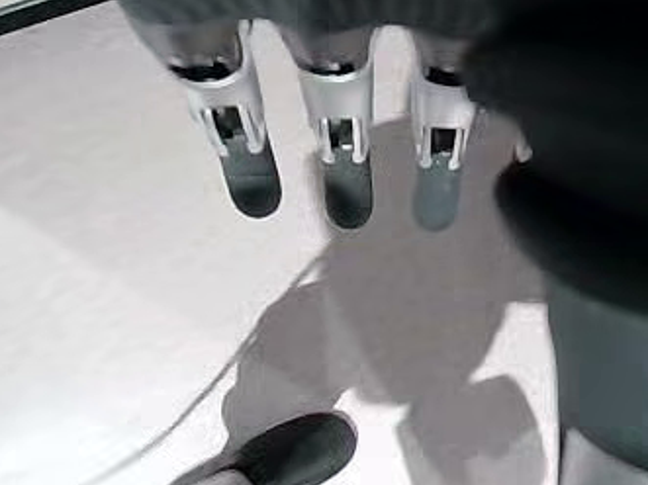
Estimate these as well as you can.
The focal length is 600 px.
Query: What distance is the point at 239,405 from the camera at?
A: 2359 mm B: 593 mm C: 1182 mm D: 297 mm
Result: B
Query: Estimate how far from the lens the point at 267,458 is.
A: 950 mm B: 317 mm C: 183 mm D: 549 mm
Result: D
Query: How much distance separates the camera from the point at 380,392?
A: 599 mm B: 1574 mm C: 971 mm D: 2552 mm
Result: A
Query: Looking at this photo, what's the depth of the point at 110,192?
A: 1360 mm B: 628 mm
Result: B
Query: At what distance from the camera does the point at 44,178 appear?
A: 357 mm B: 204 mm C: 624 mm
Result: C
